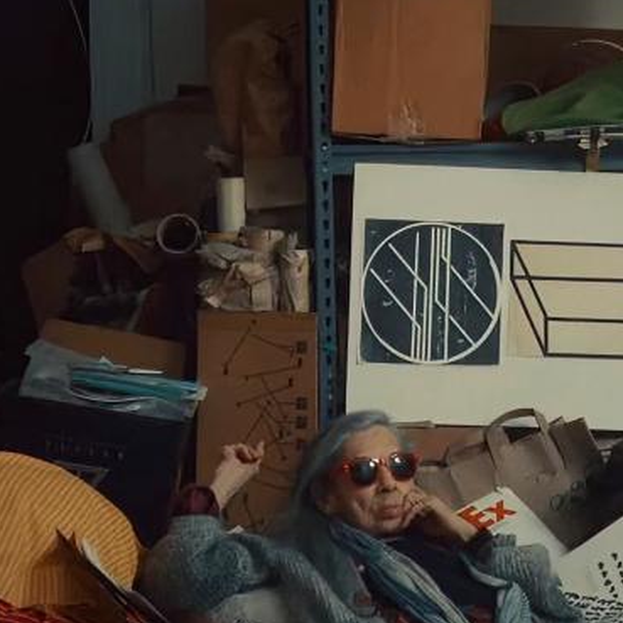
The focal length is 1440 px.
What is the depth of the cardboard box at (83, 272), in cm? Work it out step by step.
Endpoints: (21, 276), (161, 276)
Physical span ≈ 35.5 cm
Apparent span = 161 - 21 = 140 px
Distance = focal length * physical span / apparent span = 1440 * 35.5 / 140 = 365.1 cm
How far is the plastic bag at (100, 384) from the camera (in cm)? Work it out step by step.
Endpoints: (26, 366), (197, 407)
Physical span ≈ 38.0 cm
Apparent span = sqrt((197 - 26)^2 + (407 - 366)^2) = 176 px
Distance = focal length * physical span / apparent span = 1440 * 38.0 / 176 = 310.9 cm
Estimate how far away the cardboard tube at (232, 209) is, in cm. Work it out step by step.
Endpoints: (230, 176), (232, 235)
Physical span ≈ 13.8 cm
Apparent span = sqrt((232 - 230)^2 + (235 - 176)^2) = 59 px
Distance = focal length * physical span / apparent span = 1440 * 13.8 / 59 = 336.8 cm
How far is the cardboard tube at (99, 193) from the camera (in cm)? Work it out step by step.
Endpoints: (77, 144), (119, 235)
Physical span ≈ 27.5 cm
Apparent span = sqrt((119 - 77)^2 + (235 - 144)^2) = 100 px
Distance = focal length * physical span / apparent span = 1440 * 27.5 / 100 = 396.0 cm
